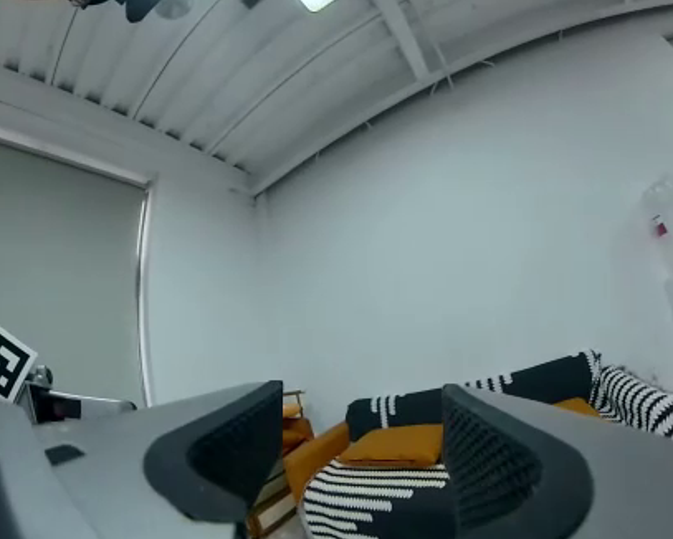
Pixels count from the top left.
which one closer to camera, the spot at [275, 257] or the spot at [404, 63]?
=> the spot at [404, 63]
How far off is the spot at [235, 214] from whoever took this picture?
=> 229 cm
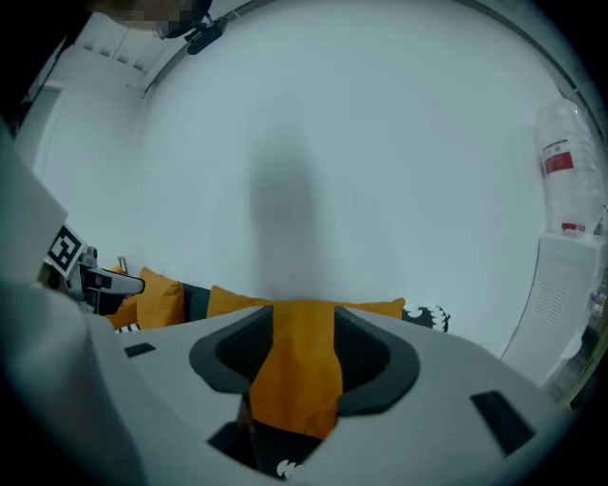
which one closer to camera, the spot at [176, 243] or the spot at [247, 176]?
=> the spot at [247, 176]
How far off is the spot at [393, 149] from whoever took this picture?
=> 31 cm
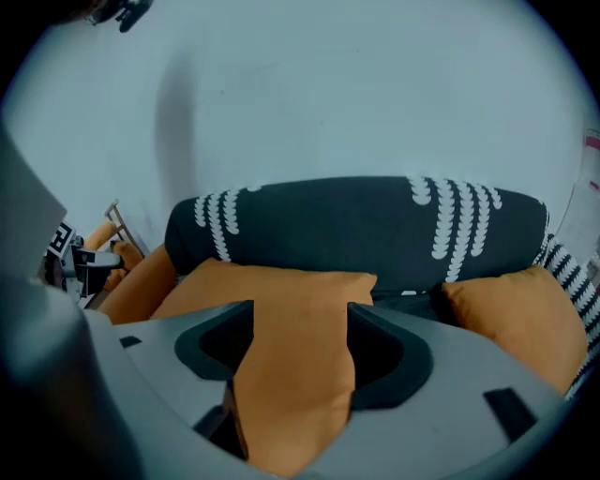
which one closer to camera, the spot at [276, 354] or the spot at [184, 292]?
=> the spot at [276, 354]
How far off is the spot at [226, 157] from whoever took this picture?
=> 33 cm
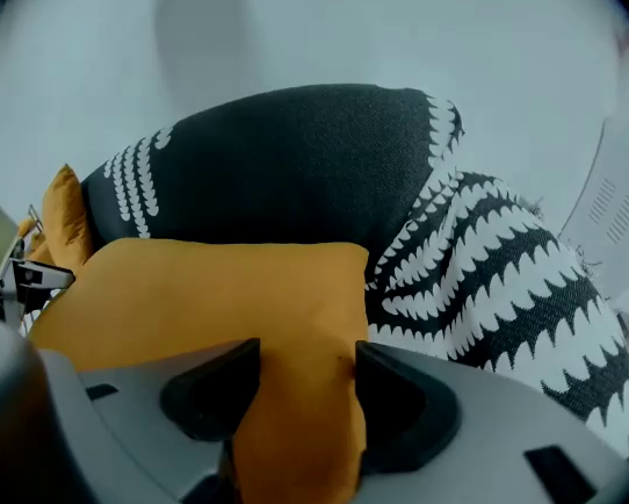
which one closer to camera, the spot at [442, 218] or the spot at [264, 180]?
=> the spot at [442, 218]
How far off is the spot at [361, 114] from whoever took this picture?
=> 20 cm
